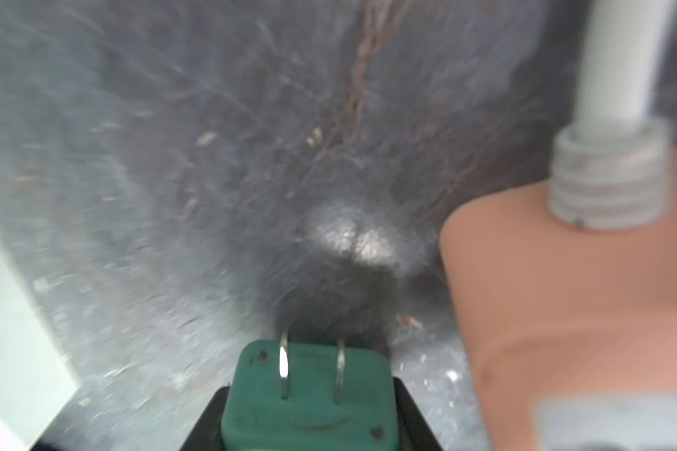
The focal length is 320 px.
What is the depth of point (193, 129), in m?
0.072
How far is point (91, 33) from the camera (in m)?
0.065
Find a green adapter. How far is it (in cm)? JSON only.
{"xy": [310, 411], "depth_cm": 6.9}
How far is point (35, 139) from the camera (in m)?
0.083
